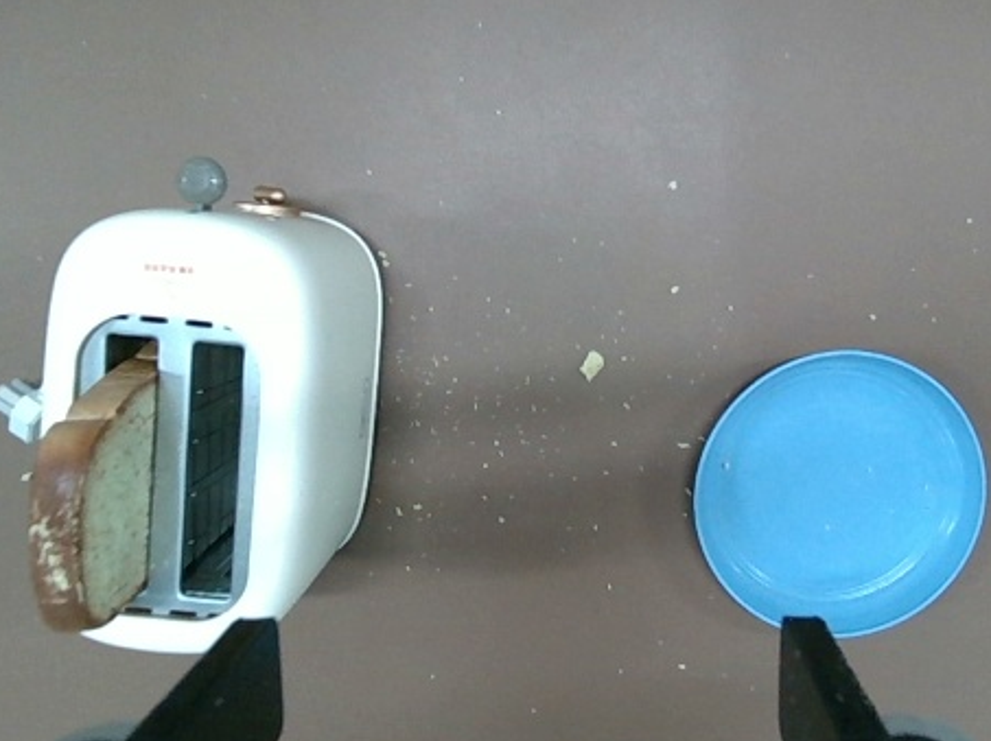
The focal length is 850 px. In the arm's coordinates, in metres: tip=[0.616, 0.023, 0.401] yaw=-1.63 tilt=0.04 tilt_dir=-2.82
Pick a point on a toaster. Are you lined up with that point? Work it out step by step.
Toaster: pixel (252, 296)
Where the gripper would land: (562, 332)
Gap right in the image ~ -0.144 m
Gap up in the image ~ 0.045 m
Image right, in the arm's axes = (cos(yaw), sin(yaw)) = (cos(-1.63), sin(-1.63)) = (-0.059, -0.998)
Image up, in the arm's axes = (-sin(yaw), cos(yaw)) = (0.998, -0.059)
Move = gap right * image right + gap up * image up = -0.144 * (-0.059, -0.998) + 0.045 * (0.998, -0.059) = (0.053, 0.141) m
New position = tip + move = (0.616, 0.023) + (0.053, 0.141) = (0.669, 0.164) m
Distance to move = sqrt(0.053**2 + 0.141**2) = 0.151 m
Lined up (within 0.02 m)? 0.151 >= 0.02, so no
